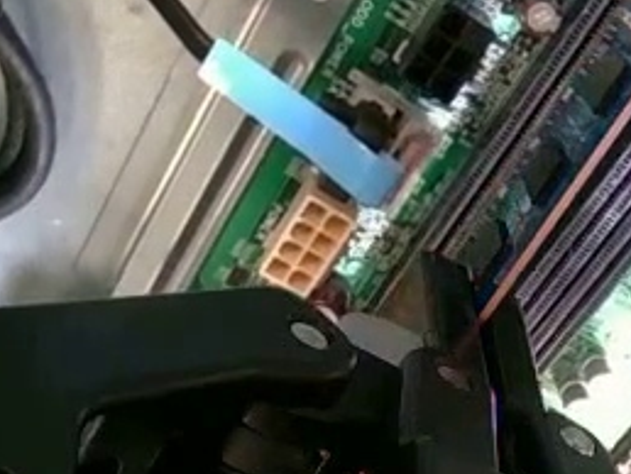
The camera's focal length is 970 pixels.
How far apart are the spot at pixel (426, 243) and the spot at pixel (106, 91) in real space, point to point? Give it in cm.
6.7 cm
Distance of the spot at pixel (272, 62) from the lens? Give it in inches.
7.2 in
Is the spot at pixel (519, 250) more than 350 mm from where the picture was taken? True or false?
false
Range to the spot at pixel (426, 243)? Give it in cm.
17.8 cm
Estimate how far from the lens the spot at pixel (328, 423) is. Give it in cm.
11.0 cm
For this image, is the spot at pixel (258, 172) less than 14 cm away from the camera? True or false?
false
